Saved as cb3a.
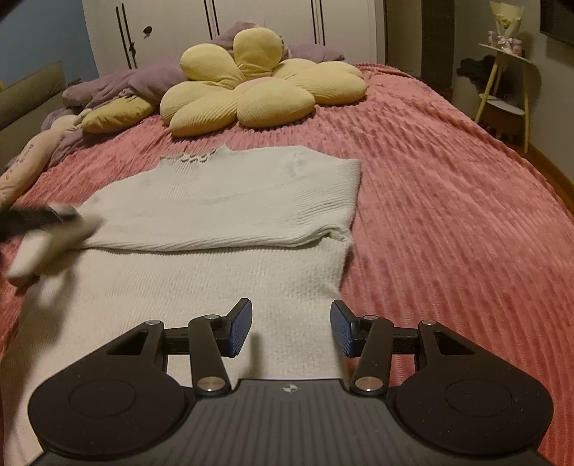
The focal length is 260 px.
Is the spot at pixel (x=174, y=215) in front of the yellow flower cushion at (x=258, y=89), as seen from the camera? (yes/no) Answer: yes
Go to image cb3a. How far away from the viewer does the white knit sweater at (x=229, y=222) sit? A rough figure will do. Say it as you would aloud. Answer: twenty-seven centimetres
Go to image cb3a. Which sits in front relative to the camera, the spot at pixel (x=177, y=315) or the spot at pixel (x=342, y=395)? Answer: the spot at pixel (x=342, y=395)
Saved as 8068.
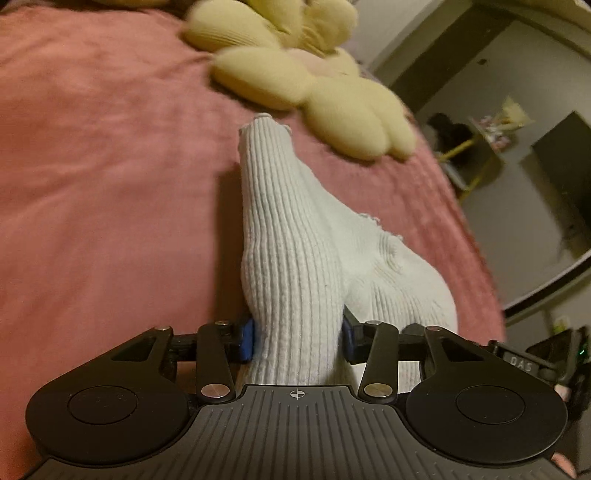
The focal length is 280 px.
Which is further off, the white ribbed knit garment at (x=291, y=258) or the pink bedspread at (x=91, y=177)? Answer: the pink bedspread
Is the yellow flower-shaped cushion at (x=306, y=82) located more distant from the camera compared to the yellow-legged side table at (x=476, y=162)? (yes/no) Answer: no
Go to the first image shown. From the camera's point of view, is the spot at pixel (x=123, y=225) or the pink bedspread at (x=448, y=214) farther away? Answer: the spot at pixel (x=123, y=225)
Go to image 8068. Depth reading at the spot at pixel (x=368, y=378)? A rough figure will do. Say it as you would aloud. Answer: seven centimetres
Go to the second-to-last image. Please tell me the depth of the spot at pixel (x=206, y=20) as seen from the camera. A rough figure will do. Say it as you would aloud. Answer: one hundred forty-nine centimetres
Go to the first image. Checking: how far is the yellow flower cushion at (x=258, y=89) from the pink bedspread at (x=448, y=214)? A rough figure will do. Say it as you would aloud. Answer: forty-four centimetres
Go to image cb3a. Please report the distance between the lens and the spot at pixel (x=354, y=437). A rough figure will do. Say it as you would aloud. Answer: four centimetres
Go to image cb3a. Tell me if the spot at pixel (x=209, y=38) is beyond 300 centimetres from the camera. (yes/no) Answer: no
